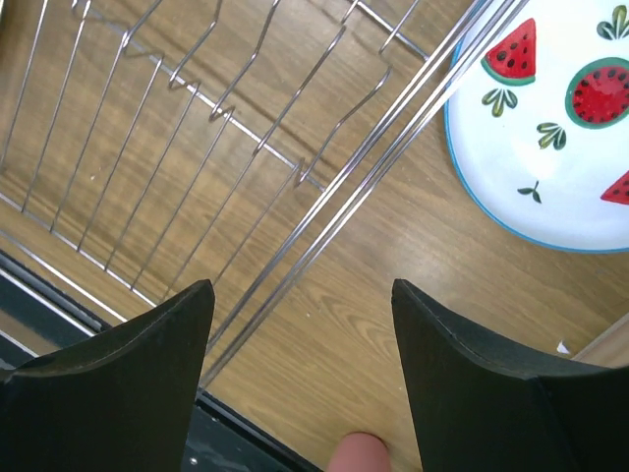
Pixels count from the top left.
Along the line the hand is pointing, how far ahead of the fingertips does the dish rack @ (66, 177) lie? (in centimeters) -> approximately 19.3 centimeters
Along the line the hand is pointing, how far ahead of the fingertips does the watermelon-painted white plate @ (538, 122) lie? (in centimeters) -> approximately 14.0 centimeters
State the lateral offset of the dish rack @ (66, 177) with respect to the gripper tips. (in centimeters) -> left: 22.6 centimeters
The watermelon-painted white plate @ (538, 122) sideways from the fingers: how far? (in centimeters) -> right: 15.4 centimeters
